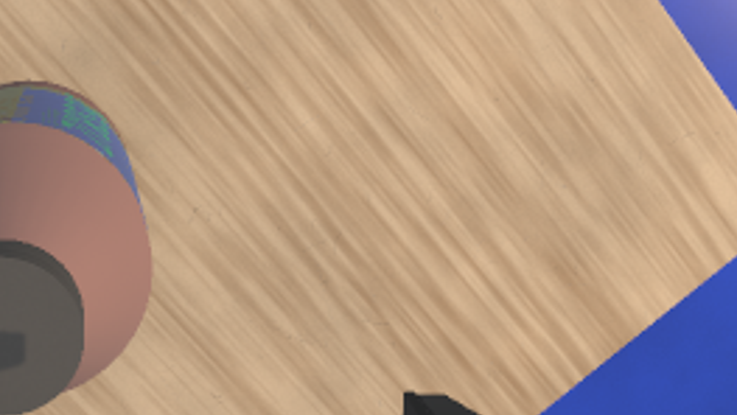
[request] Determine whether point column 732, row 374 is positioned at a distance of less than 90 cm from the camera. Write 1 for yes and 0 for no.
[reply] 1
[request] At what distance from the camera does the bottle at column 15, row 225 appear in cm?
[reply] 21.1
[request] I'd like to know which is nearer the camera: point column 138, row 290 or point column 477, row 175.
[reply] point column 138, row 290
